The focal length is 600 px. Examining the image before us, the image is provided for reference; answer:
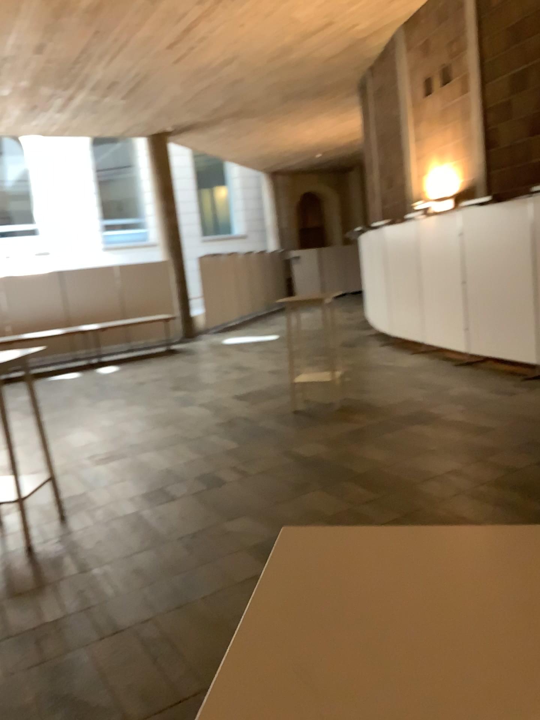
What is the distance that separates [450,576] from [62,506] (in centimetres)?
397

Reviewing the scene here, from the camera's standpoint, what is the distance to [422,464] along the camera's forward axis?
4.30 metres

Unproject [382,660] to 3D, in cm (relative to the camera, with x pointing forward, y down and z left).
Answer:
(59, 30, -11)

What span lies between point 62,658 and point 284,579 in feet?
7.45

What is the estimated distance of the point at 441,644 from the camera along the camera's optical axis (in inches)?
23.8

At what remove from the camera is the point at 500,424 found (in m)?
4.88

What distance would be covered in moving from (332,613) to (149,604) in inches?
99.5

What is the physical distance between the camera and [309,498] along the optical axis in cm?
401

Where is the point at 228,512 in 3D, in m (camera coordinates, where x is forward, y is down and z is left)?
(3.95, 1.04, 0.27)

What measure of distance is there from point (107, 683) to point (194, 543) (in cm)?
122

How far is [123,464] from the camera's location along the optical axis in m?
4.95

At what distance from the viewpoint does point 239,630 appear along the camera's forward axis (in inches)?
25.9

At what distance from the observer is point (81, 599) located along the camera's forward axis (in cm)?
305

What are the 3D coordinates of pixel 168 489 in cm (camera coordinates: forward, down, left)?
(439, 100, 73)

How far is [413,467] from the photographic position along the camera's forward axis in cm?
427

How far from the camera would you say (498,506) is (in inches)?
139
